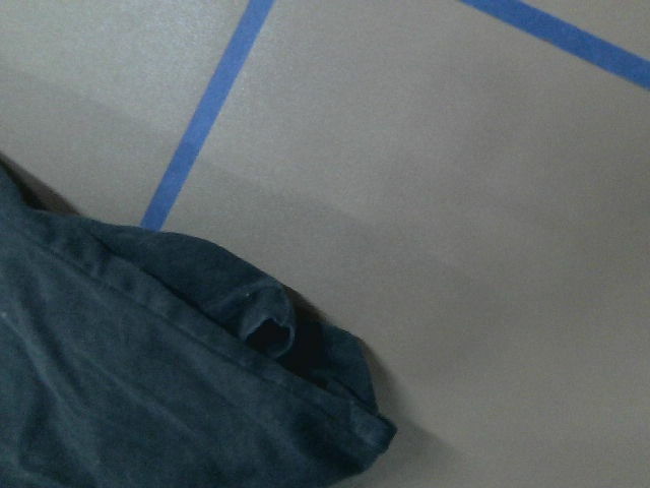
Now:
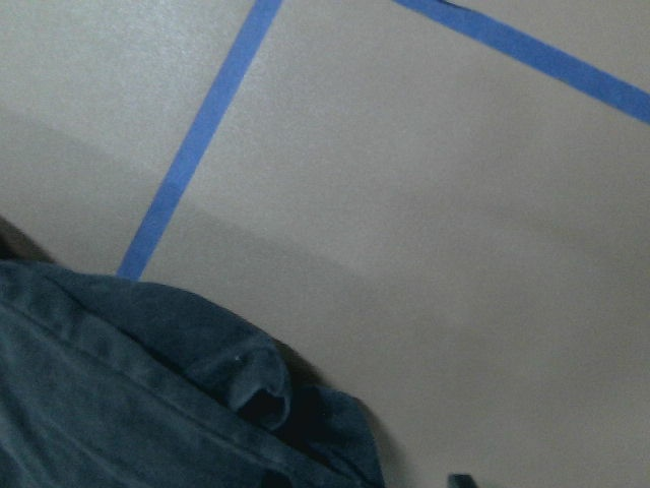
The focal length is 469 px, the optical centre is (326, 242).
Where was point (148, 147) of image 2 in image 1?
[167, 110]
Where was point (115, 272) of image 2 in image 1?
[139, 224]
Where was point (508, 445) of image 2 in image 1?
[495, 377]
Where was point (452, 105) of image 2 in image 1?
[445, 65]
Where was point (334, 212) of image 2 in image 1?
[337, 167]
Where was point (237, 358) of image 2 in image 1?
[247, 295]
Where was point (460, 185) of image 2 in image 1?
[452, 140]
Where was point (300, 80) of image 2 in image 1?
[305, 45]
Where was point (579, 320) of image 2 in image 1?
[561, 262]
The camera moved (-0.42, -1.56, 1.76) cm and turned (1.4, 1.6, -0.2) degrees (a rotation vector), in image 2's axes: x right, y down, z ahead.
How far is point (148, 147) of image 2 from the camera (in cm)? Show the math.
In image 1: (167, 110)
Lens distortion: small
Without the rotation = (167, 110) rotated by (-1.4, -1.6, 0.2) degrees = (154, 120)
Shift in y = 120 - 147 = -27 px
Pixels from centre = 120 - 242 = -122 px
Depth = (focal length * move down - pixels from centre * move ahead) / shift = (469 * (-1.56) - (-122) * 1.76) / (-27) = (-731.64 - (-214.72)) / (-27) = -516.92 / (-27) = 19.1 cm
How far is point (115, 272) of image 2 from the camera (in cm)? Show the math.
In image 1: (139, 224)
Lens distortion: small
Without the rotation = (139, 224) rotated by (-1.4, -1.6, 0.2) degrees = (124, 235)
Shift in y = 235 - 272 = -37 px
Pixels from centre = 235 - 242 = -7 px
Depth = (focal length * move down - pixels from centre * move ahead) / shift = (469 * (-1.56) - (-7) * 1.76) / (-37) = (-731.64 - (-12.32)) / (-37) = -719.32 / (-37) = 19.4 cm
